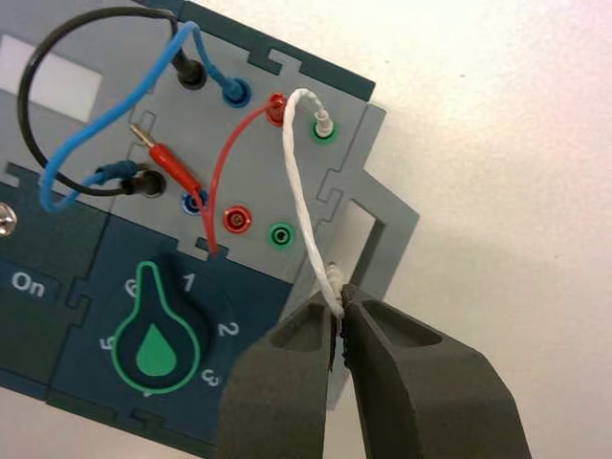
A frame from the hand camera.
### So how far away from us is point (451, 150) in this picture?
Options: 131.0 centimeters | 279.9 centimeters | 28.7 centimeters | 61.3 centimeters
28.7 centimeters

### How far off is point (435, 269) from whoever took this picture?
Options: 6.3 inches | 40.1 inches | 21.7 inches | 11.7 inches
11.7 inches

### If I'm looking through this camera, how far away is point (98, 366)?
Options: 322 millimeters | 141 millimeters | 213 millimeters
213 millimeters

